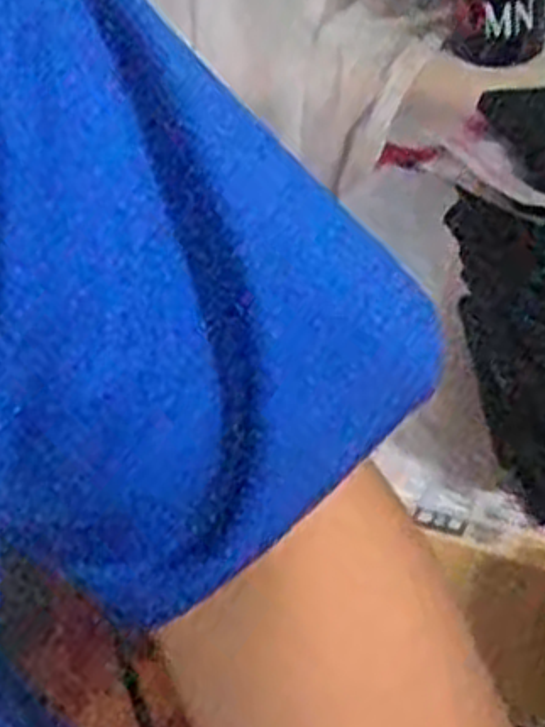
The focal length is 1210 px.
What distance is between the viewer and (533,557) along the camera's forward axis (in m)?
0.81

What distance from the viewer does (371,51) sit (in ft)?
3.69

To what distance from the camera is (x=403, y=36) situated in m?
1.11

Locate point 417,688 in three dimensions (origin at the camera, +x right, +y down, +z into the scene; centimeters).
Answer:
(4.0, 8.9, 34.1)

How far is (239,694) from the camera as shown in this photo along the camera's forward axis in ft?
1.20

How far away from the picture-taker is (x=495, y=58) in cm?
108.8

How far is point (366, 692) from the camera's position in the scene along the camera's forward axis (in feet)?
1.14

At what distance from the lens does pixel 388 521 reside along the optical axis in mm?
352

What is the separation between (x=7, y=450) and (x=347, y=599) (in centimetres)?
10.6

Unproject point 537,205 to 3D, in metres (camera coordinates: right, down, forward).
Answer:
(0.170, -0.101, 0.763)

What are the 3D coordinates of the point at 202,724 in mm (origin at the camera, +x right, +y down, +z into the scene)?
(-20, 107, 377)

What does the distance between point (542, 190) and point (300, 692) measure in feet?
1.59

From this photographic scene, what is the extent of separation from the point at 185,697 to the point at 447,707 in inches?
3.27

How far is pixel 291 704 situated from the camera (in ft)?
1.17

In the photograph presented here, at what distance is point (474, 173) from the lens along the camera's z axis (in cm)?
81.2
